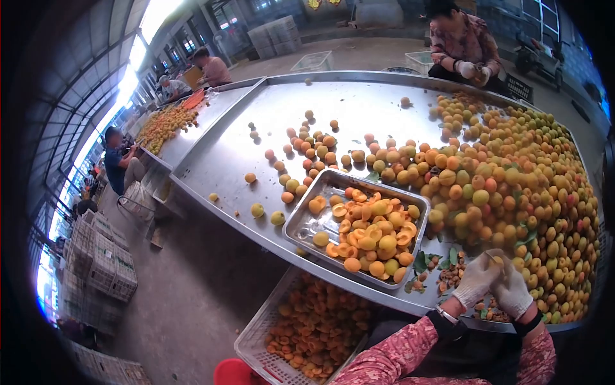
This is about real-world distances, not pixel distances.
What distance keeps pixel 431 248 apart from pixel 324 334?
45.3cm

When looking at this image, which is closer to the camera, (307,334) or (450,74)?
(307,334)

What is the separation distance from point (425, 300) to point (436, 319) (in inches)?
5.09

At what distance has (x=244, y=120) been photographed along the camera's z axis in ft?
3.700

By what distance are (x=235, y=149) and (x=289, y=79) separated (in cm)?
71.2

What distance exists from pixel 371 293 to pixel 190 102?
2431mm

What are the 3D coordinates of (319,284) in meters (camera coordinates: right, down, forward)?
(0.001, 0.332, 0.607)

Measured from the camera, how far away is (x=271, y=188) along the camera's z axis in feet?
2.353

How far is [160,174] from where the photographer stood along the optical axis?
1503 millimetres

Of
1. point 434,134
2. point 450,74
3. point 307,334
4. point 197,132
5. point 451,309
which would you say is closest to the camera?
point 451,309

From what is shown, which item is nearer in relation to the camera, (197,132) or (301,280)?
(301,280)

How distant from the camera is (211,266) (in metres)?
1.036

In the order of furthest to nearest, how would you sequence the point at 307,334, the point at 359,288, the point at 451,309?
the point at 307,334
the point at 359,288
the point at 451,309

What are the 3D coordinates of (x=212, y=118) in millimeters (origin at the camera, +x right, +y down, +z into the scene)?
(-846, -538, 1330)

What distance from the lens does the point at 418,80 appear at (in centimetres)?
87.0

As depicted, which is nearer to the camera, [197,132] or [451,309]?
[451,309]

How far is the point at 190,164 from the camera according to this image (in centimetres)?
102.4

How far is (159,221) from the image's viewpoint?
1.407 meters

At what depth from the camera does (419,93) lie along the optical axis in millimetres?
809

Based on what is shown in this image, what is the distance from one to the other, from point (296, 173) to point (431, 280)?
1.903ft

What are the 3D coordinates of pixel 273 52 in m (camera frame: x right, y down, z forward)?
(-0.992, -2.951, 3.540)

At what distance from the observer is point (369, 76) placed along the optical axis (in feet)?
3.260

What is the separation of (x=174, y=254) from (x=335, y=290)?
4.235ft
